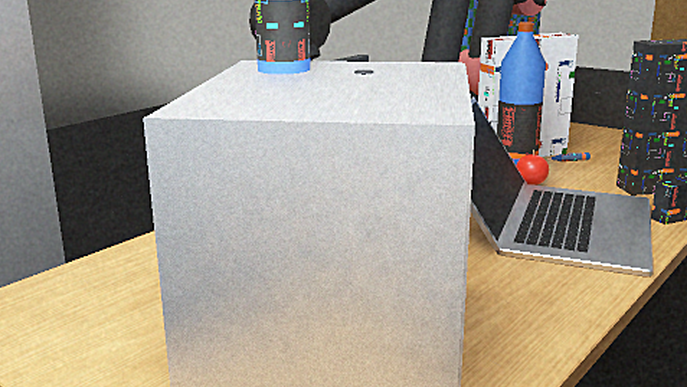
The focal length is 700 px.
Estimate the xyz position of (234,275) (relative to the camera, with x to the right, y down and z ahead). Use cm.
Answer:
(-10.8, 8.1, 68.8)

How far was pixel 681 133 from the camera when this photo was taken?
133.7 centimetres

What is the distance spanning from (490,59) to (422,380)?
0.96m

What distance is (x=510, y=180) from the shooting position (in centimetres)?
131.7

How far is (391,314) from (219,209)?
192 mm

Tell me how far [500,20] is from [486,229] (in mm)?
713

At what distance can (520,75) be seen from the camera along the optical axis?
55.28 inches

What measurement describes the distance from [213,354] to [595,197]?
861mm

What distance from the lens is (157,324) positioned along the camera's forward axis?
0.92 metres

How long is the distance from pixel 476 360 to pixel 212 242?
14.12 inches

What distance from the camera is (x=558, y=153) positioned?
1.62 m

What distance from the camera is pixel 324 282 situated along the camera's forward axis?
0.68 m

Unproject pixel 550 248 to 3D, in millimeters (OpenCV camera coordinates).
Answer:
(323, 85, 1111)

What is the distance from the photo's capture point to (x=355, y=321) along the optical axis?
686 mm

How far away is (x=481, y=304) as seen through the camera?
3.173 ft

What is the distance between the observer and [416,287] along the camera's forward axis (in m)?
0.67

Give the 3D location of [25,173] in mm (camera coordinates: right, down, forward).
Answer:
(-821, -52, 1780)
